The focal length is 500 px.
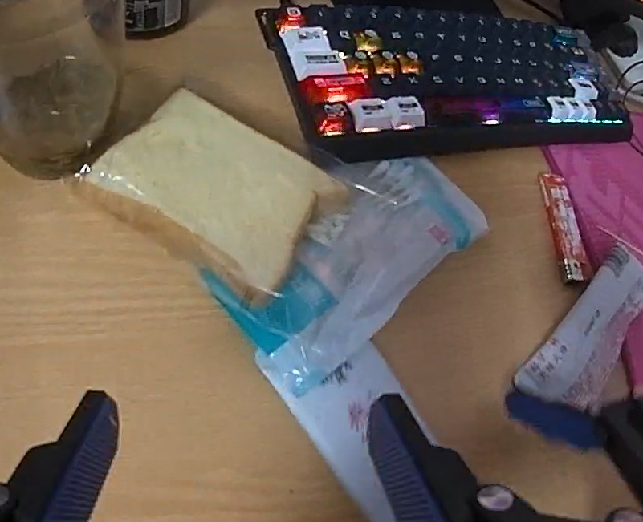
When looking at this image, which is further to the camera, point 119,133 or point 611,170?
point 611,170

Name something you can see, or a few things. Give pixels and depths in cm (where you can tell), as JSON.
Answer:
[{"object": "bagged bread slice", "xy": [206, 189], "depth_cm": 21.5}, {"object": "clear blue-edged pouch", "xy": [365, 236]}, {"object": "glass", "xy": [27, 38]}, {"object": "red stick pack", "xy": [561, 230], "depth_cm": 29.0}, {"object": "lit keyboard", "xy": [446, 78], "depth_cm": 28.2}]

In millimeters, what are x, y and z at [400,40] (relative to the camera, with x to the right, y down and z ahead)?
(53, -136, 283)

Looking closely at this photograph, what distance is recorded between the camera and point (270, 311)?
215 millimetres

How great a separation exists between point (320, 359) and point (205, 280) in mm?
63

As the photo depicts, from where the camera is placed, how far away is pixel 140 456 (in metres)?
0.178

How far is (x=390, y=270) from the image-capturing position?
0.235m

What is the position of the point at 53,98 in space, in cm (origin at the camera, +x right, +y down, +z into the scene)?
(-10.3, -6.4, 16.3)

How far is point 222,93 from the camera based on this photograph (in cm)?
26.8

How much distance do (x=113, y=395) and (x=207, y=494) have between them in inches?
2.24

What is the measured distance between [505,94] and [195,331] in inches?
9.45

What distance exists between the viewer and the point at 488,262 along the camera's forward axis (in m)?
0.274

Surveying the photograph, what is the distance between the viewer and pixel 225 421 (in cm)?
19.6

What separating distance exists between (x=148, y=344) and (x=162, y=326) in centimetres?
1.0

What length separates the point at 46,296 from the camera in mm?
191

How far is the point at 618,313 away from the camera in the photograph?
267 millimetres

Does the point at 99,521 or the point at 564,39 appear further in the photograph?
the point at 564,39

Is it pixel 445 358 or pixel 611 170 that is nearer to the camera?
pixel 445 358
